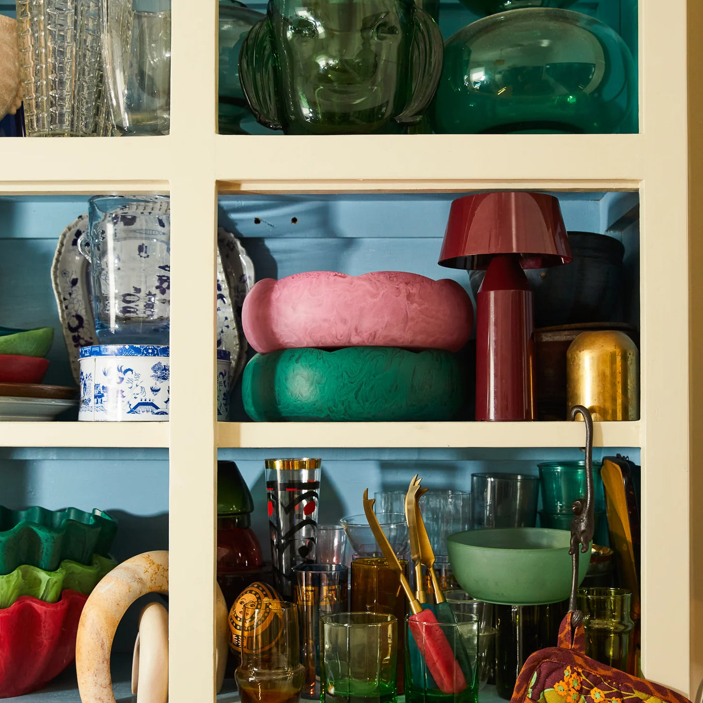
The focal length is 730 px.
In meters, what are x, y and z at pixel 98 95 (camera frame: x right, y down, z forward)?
(-0.30, -0.30, 0.86)

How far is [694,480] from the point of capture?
98 centimetres

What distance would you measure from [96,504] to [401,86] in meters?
0.72

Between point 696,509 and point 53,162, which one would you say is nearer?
point 53,162

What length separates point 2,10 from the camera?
1.07 metres

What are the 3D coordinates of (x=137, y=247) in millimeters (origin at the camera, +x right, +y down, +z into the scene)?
(-260, -126, 886)

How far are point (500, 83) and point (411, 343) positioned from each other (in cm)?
30

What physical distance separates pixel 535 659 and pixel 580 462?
338mm

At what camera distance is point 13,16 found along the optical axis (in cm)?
107

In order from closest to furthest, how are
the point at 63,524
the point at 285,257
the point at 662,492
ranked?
the point at 662,492 < the point at 63,524 < the point at 285,257

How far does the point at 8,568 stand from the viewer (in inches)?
32.3

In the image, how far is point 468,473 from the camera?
1.06 metres

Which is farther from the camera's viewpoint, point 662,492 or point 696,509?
point 696,509

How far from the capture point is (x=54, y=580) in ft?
2.74

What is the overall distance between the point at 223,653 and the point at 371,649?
0.17 meters

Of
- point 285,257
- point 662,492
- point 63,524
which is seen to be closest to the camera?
point 662,492

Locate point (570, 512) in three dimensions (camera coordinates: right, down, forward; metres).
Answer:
(0.28, 0.21, 0.94)

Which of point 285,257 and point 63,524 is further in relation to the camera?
point 285,257

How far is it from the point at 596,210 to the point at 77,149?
705 mm

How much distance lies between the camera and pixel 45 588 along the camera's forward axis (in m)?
0.83

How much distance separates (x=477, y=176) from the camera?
77 centimetres

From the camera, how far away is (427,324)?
0.83 metres

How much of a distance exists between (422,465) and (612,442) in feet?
1.16
